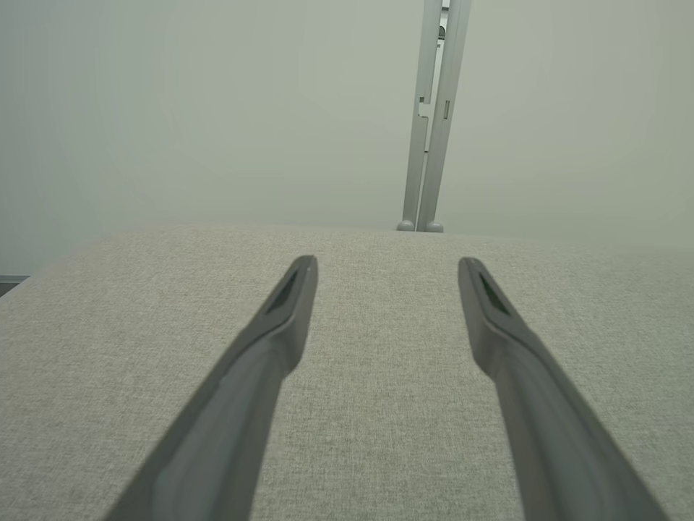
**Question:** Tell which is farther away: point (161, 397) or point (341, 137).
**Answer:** Point (341, 137), by depth.

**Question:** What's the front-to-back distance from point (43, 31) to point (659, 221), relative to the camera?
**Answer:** 6.3 inches farther.

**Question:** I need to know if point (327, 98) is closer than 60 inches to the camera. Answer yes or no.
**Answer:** yes

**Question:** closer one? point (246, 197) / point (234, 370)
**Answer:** Point (234, 370) is the nearer one.

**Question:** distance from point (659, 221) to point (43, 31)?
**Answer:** Roughly 53.2 inches in a straight line.

